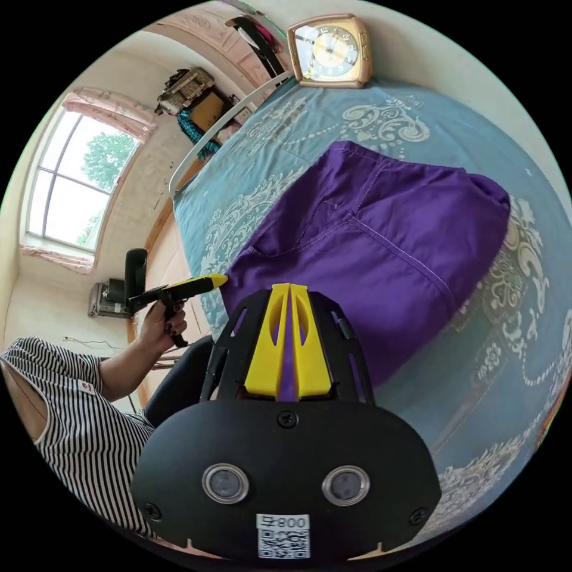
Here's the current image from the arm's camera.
I want to know how far the spot at pixel 388,169 is from the camera. Reply in plain English. Answer: The depth is 16.8 cm.
At what distance from the camera does the spot at pixel 297,214 appear? Reply in plain English. Answer: That's 24.8 cm.
For this image, determine the depth of the spot at pixel 412,305. Reply in plain English. Answer: It's 15.0 cm away.
depth of the spot at pixel 182,213 relative to the spot at pixel 277,249, how much more
Reply in plain English. Answer: 26.4 cm, approximately.
